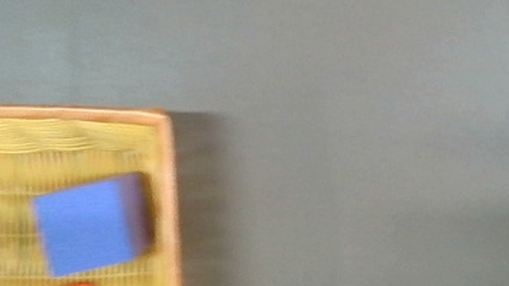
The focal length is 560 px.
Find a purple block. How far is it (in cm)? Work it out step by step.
Position in the image: (90, 224)
Opposite edges: (83, 183), (102, 267)
Size in the image = √((102 - 83)² + (267 - 183)²) = 86 px
Real size ≈ 6.1 cm
Depth = focal length × real size / size in the image = 560 × 6.1 / 86 = 39.7 cm
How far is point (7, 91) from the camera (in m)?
0.461
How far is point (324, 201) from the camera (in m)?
0.473
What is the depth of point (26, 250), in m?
0.462
